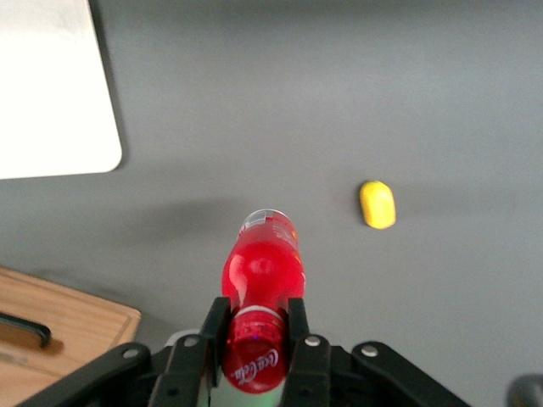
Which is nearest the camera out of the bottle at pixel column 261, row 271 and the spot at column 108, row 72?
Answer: the bottle at pixel column 261, row 271
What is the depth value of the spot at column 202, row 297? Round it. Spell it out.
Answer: twenty-four inches
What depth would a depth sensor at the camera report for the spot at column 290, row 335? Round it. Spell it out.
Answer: five inches
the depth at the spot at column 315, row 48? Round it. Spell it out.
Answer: eighteen inches
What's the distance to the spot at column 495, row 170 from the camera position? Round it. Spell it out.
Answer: twenty-one inches
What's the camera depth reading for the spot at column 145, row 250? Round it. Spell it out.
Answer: twenty-two inches
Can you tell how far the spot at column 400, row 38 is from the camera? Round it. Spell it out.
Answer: eighteen inches
